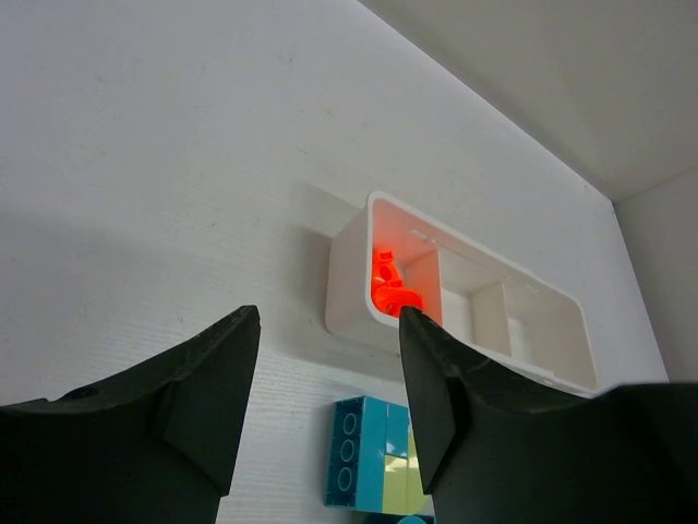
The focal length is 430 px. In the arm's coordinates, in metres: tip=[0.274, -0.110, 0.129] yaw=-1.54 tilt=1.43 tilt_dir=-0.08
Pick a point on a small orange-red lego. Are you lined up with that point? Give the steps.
Small orange-red lego: pixel (390, 295)
Spot straight below the gripper: (207, 386)
Offset right in the picture ≈ 0.115 m
Offset up in the picture ≈ 0.076 m
Picture right, in the arm's axes = (cos(yaw), sin(yaw)) = (cos(-1.54), sin(-1.54)) = (0.031, -1.000)
Picture up, in the arm's axes = (-sin(yaw), cos(yaw)) = (1.000, 0.031)
Move = offset right * picture right + offset up * picture up = 0.115 * (0.031, -1.000) + 0.076 * (1.000, 0.031) = (0.080, -0.113) m
New position = tip + move = (0.274, -0.110) + (0.080, -0.113) = (0.354, -0.223) m
Length of the move = sqrt(0.080^2 + (-0.113)^2) = 0.138 m
Lined up (within 0.02 m)? 0.138 >= 0.02, so no
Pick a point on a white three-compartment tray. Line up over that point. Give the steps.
White three-compartment tray: pixel (500, 310)
Spot straight below the gripper: (207, 386)
Offset right in the picture ≈ 0.239 m
Offset up in the picture ≈ 0.092 m
Picture right, in the arm's axes = (cos(yaw), sin(yaw)) = (cos(-1.54), sin(-1.54)) = (0.031, -1.000)
Picture up, in the arm's axes = (-sin(yaw), cos(yaw)) = (1.000, 0.031)
Move = offset right * picture right + offset up * picture up = 0.239 * (0.031, -1.000) + 0.092 * (1.000, 0.031) = (0.099, -0.236) m
New position = tip + move = (0.274, -0.110) + (0.099, -0.236) = (0.373, -0.346) m
Length of the move = sqrt(0.099^2 + (-0.236)^2) = 0.256 m
Lined up already (within 0.02 m)? 0.256 >= 0.02, so no
